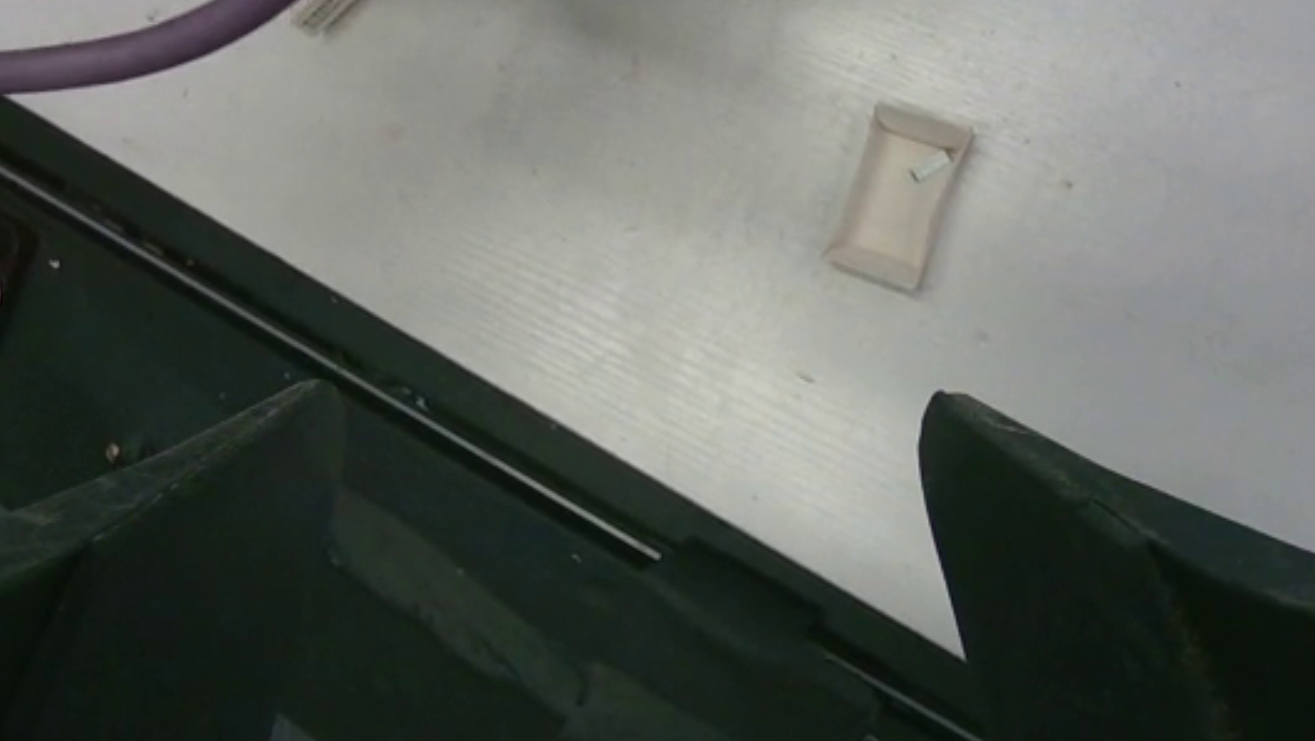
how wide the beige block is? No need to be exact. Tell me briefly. Around 3 centimeters across.
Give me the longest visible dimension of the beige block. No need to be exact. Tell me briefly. 5 centimeters.
